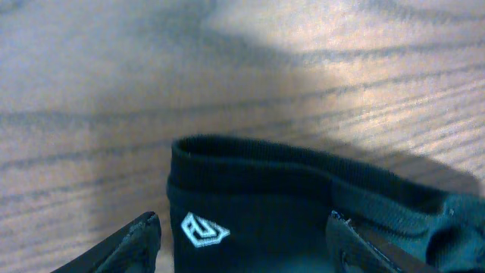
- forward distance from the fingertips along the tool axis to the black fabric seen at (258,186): 13mm
